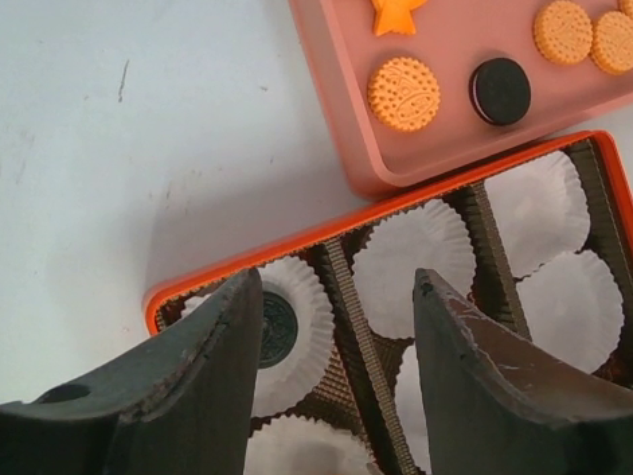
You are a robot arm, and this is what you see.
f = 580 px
> depth check: pixel (227, 61) vs pixel (566, 437), which is farther
pixel (227, 61)
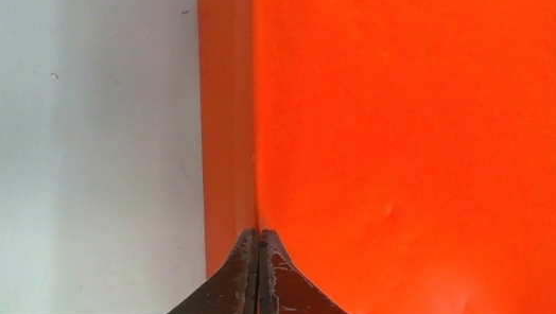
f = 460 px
> depth check: pixel (12, 110) vs pixel (190, 70), which is farther
pixel (190, 70)
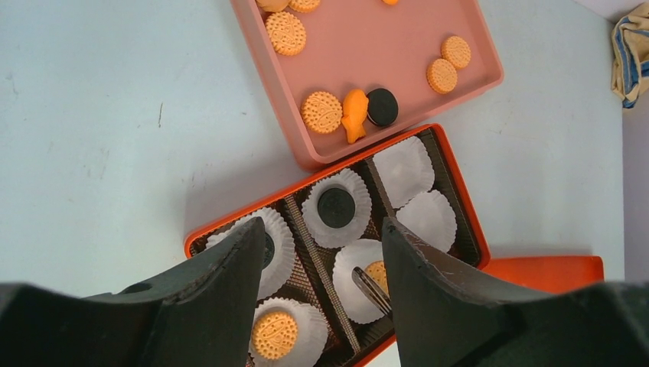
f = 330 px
> depth check: pixel (513, 143) vs pixel (154, 226), which is farther
pixel (513, 143)
